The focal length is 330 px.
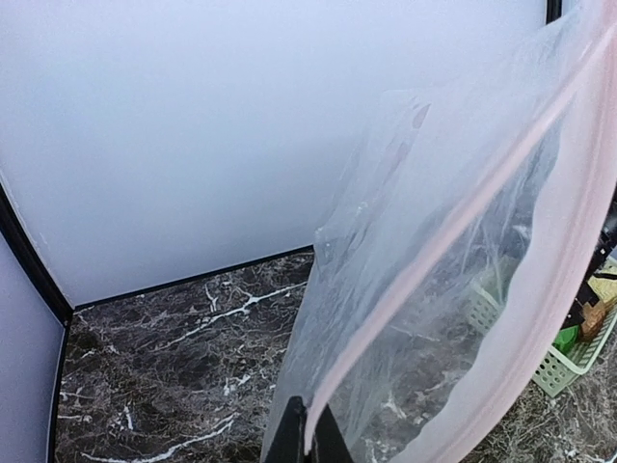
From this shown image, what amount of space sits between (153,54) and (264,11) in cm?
17.5

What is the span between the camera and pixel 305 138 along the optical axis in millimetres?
547

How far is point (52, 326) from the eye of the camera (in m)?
0.491

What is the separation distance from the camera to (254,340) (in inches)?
18.47

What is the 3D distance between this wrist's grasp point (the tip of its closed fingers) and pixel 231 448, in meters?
0.329

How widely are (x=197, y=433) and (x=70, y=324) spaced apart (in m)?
0.352

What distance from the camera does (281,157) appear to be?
0.550m

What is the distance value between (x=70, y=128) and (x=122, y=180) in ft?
0.406

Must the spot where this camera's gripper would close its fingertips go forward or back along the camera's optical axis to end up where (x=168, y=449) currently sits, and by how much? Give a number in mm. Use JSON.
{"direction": "forward", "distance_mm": 237}

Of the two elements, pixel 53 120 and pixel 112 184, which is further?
pixel 112 184

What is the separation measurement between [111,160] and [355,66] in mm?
428

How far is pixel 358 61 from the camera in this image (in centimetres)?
50.1

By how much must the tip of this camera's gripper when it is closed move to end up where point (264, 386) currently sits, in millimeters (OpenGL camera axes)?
(-50, -150, -314)

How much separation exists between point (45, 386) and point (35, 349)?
0.066 metres

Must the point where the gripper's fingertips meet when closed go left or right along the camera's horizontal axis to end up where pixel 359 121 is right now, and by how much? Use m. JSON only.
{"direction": "right", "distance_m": 0.102}

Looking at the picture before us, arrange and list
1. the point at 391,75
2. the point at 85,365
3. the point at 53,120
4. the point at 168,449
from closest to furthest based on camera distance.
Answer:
the point at 168,449, the point at 53,120, the point at 85,365, the point at 391,75

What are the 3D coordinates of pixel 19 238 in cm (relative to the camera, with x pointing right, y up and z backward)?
(-49.0, -1.0, -43.3)

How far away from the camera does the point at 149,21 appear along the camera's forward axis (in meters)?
0.371

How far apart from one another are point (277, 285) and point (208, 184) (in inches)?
8.10

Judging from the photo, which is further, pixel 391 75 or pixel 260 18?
pixel 391 75

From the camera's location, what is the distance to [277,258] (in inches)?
25.30

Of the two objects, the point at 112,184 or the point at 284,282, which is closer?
the point at 112,184

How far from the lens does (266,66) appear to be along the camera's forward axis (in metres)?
0.464

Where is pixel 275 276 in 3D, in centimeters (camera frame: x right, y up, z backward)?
(-4.4, -7.6, -57.7)

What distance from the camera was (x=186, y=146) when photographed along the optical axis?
489 millimetres

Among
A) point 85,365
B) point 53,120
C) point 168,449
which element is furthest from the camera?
point 85,365

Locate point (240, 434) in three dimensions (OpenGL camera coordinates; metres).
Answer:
(-0.073, -0.247, -0.349)
